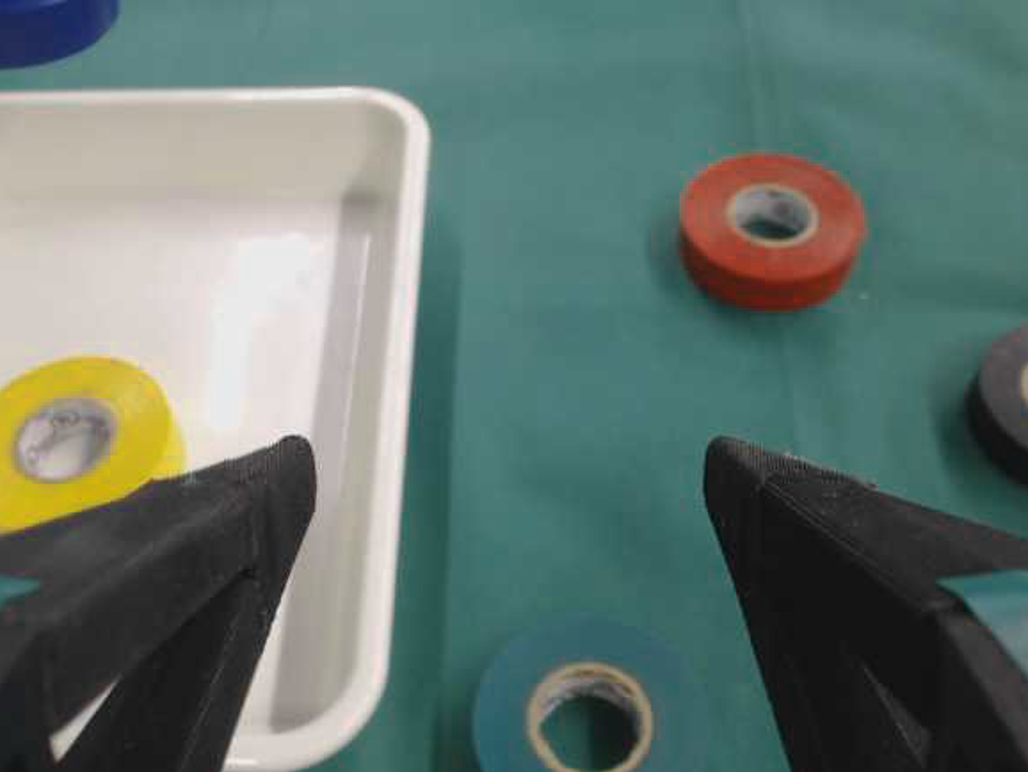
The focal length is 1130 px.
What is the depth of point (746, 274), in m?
0.450
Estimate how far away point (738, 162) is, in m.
0.489
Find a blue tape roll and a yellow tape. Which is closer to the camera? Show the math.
Blue tape roll: at (605, 659), depth ≈ 35.6 cm
Yellow tape: at (79, 431), depth ≈ 42.2 cm
Depths: 35.6 < 42.2
Closer: blue tape roll
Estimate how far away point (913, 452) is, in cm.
41.9
